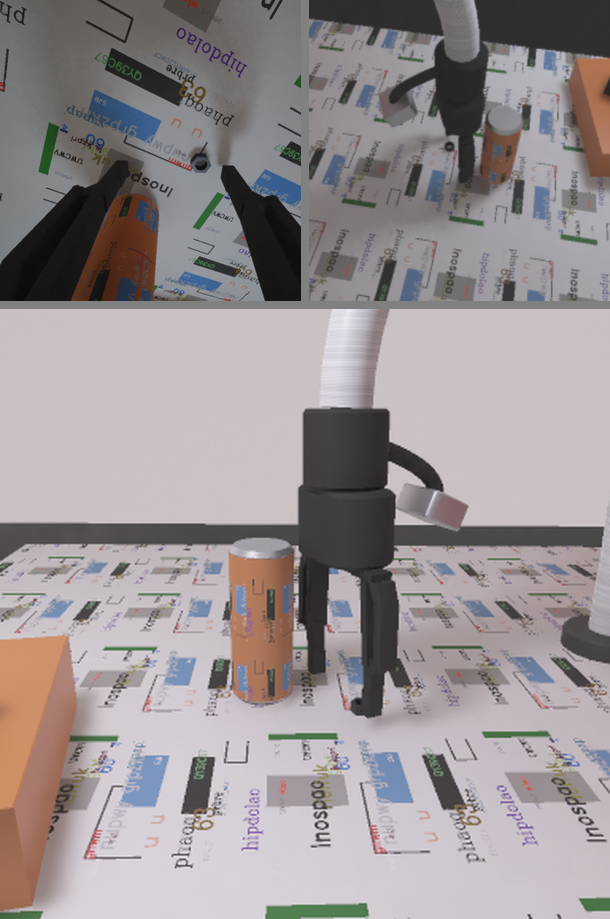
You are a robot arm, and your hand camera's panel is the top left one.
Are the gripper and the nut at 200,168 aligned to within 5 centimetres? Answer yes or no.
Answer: yes
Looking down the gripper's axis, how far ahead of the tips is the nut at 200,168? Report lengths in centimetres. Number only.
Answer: 0.5
